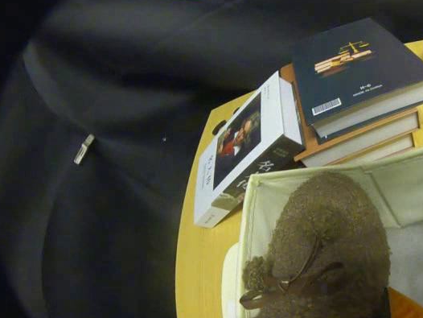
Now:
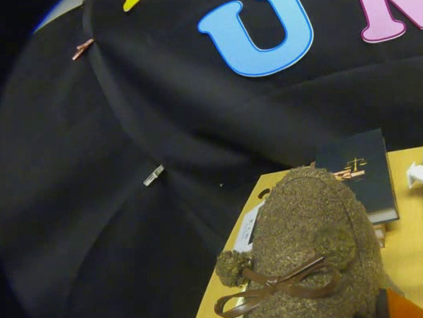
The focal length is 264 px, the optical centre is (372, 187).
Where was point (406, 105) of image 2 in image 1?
[386, 3]
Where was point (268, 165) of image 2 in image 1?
[221, 95]
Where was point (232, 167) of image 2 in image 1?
[175, 111]
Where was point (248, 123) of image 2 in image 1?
[191, 48]
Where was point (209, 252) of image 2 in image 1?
[168, 227]
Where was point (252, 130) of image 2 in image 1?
[196, 56]
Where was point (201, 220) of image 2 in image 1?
[150, 190]
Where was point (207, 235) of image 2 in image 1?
[162, 206]
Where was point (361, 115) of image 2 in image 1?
[332, 17]
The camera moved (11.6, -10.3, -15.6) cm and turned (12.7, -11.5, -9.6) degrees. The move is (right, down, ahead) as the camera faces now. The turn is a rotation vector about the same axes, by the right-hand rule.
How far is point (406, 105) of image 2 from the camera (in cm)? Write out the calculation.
Same point in image 1: (386, 3)
Lens distortion: too large to triangulate
Depth ≈ 71.8 cm
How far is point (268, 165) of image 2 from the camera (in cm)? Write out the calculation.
Same point in image 1: (221, 95)
Lens distortion: too large to triangulate
Depth ≈ 88.6 cm
